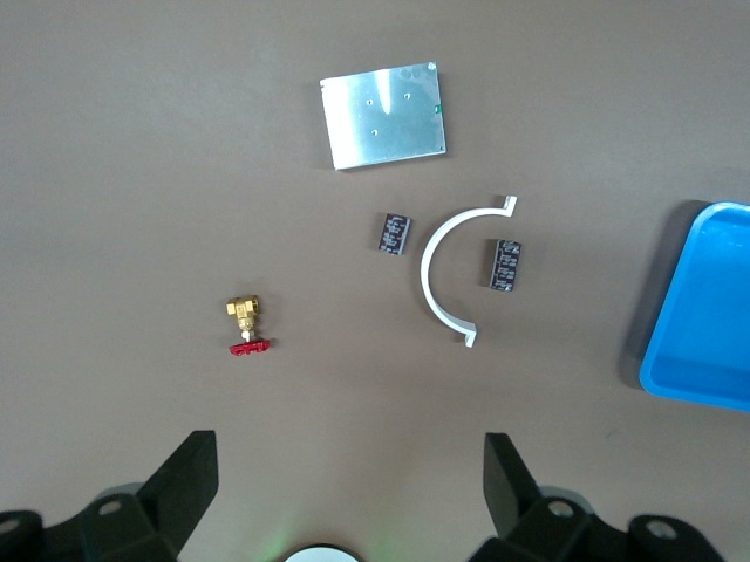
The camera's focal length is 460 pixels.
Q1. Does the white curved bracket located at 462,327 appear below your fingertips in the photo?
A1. no

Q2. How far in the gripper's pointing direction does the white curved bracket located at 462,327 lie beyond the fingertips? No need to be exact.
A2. 42 cm

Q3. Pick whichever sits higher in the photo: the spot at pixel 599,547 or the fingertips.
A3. the fingertips

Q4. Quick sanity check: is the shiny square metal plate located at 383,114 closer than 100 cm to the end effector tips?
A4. yes

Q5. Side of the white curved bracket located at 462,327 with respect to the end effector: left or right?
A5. right

